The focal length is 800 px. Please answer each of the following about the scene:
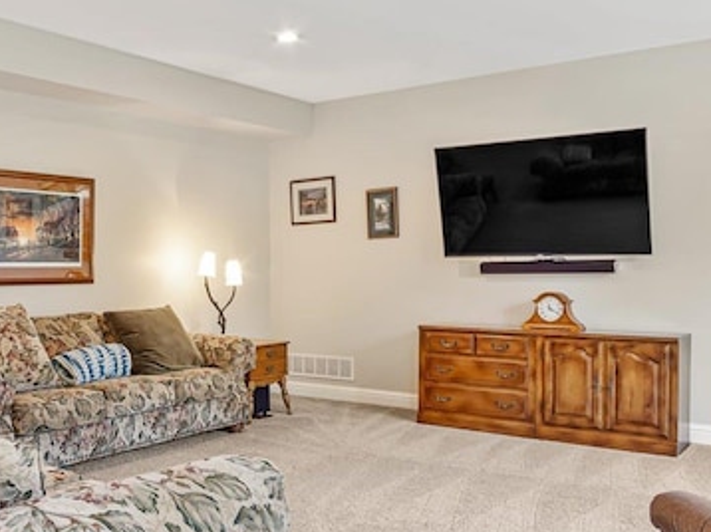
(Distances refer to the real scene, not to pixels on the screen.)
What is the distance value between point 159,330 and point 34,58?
1.97 m

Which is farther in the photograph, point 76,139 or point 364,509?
point 76,139

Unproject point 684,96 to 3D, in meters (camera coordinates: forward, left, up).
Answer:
(5.45, -2.11, 1.10)

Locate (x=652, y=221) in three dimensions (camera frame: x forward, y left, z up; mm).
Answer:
(5536, -1948, 296)

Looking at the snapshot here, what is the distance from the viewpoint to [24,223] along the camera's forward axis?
5.15m

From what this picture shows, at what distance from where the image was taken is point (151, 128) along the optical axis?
20.1ft

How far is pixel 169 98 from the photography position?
5.52m

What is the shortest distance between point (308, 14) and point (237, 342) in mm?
2311

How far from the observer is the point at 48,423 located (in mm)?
4195

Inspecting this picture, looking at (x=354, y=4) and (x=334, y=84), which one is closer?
(x=354, y=4)

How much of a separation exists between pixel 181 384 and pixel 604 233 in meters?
3.00

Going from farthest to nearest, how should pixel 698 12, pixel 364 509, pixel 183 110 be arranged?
1. pixel 183 110
2. pixel 698 12
3. pixel 364 509

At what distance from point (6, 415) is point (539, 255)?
12.2ft

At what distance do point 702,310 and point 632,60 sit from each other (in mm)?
1721

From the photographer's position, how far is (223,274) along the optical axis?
22.1 feet

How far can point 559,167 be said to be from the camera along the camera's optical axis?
18.7 ft

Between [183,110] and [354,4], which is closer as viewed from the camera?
[354,4]

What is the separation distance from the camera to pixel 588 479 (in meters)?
4.45

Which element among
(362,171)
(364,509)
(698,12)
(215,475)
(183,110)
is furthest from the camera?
(362,171)

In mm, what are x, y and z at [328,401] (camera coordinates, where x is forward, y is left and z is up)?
(6725, 236, -1146)

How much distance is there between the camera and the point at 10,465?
1.70m

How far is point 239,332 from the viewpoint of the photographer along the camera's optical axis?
22.6 ft

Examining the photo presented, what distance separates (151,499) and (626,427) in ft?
13.0
